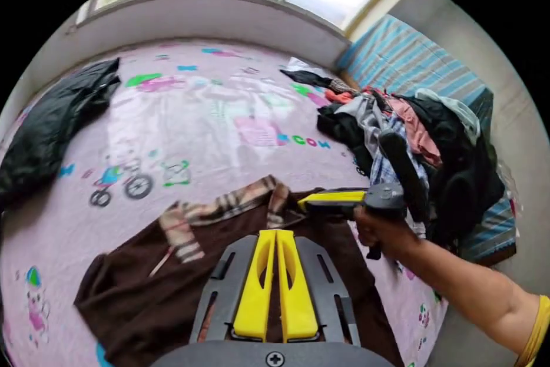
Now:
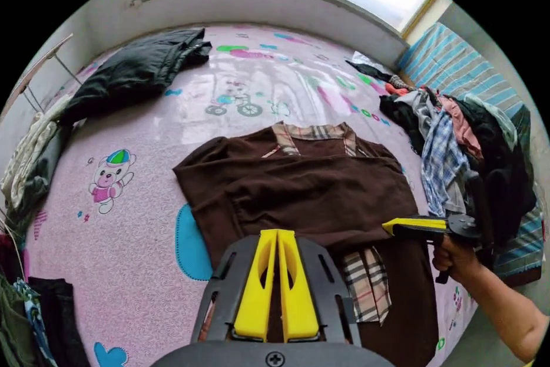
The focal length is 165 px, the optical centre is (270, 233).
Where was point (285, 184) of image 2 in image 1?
[182, 310]
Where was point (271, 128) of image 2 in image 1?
[158, 220]
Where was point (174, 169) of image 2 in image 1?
[74, 302]
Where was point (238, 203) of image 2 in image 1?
[139, 343]
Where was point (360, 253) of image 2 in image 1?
hidden
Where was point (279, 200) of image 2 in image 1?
[180, 330]
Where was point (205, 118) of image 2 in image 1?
[91, 214]
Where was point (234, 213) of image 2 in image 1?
[140, 351]
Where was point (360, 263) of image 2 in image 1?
hidden
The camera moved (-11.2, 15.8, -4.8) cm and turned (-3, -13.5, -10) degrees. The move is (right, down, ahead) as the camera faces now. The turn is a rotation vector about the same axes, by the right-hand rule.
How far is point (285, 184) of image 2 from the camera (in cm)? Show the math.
Same point in image 1: (182, 310)
Lens distortion: too large to triangulate
Depth ~ 27.1 cm
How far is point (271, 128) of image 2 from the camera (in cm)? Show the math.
Same point in image 1: (158, 220)
Lens distortion: too large to triangulate
Depth ~ 30.3 cm
